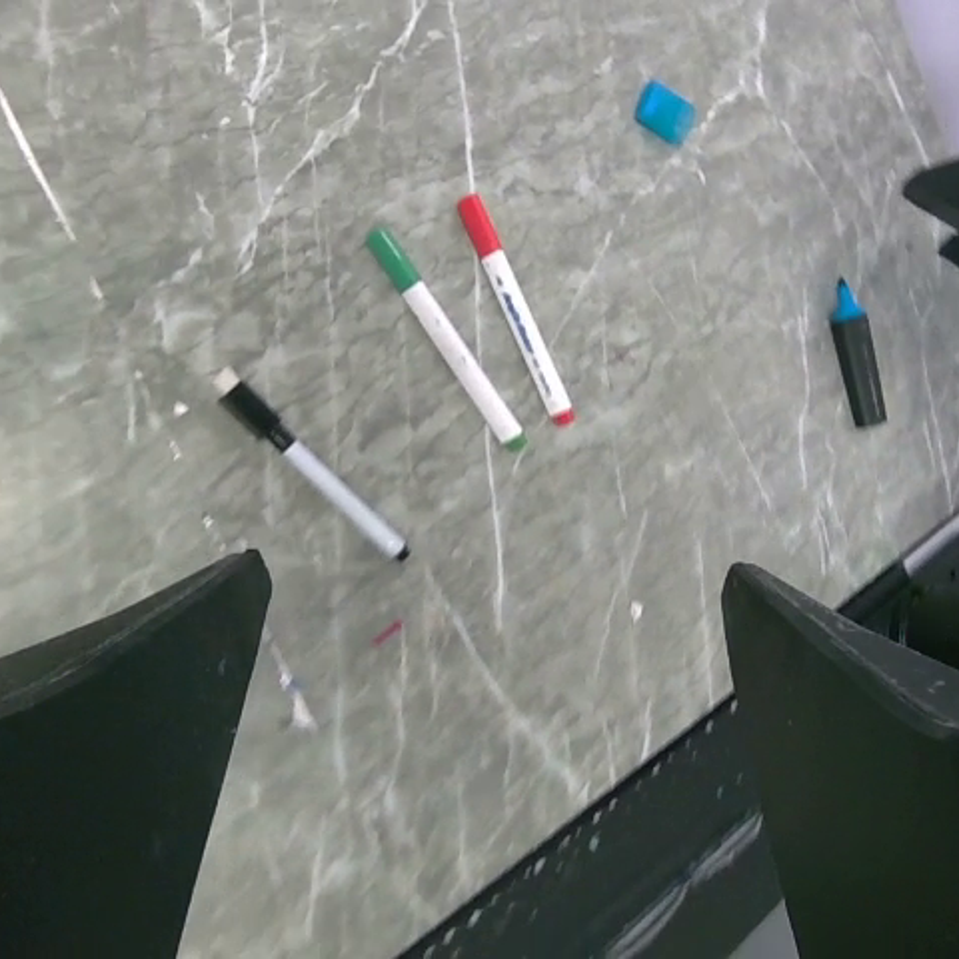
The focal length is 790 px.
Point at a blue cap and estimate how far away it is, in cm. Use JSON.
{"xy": [664, 110], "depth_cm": 44.6}
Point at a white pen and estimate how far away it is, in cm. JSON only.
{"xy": [238, 398], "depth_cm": 32.2}
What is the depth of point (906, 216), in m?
0.563
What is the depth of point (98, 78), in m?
0.317
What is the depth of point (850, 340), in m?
0.503
